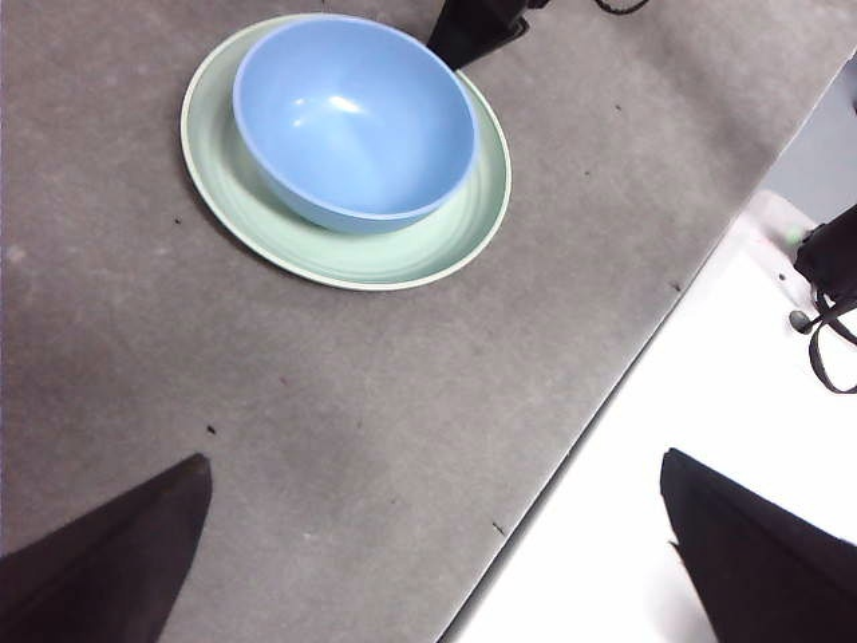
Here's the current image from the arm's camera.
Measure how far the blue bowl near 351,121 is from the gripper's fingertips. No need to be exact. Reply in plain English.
Measured from the fingertips, the blue bowl near 351,121 is 13 in away.
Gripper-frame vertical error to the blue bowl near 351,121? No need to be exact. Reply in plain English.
For the arm to point straight at the blue bowl near 351,121, its up/down shift in the tool frame is 2 in up.
